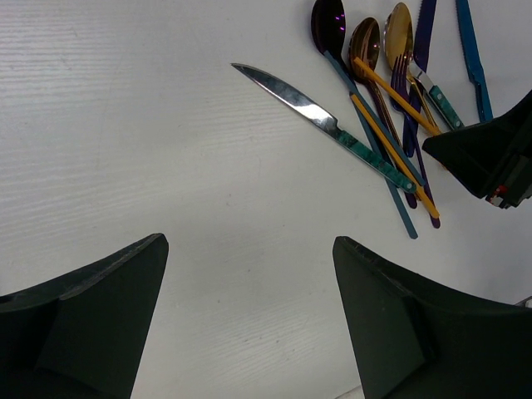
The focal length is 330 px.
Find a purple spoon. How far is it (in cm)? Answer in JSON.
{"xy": [328, 21], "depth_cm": 27.1}
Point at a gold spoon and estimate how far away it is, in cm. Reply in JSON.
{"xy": [400, 26], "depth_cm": 30.1}
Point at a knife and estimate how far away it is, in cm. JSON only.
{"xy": [323, 120], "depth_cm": 30.5}
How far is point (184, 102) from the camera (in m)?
0.255
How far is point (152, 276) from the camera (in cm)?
13.3
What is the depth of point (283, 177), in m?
0.301
